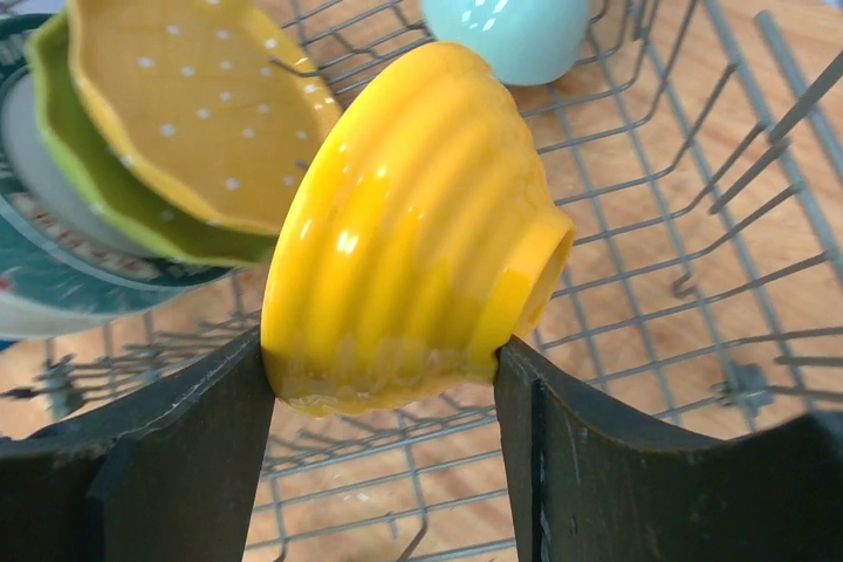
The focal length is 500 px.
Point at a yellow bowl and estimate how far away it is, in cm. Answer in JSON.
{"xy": [429, 234], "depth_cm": 11.6}
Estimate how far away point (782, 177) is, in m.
0.344
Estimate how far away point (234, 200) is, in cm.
29.5
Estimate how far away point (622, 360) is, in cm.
35.6
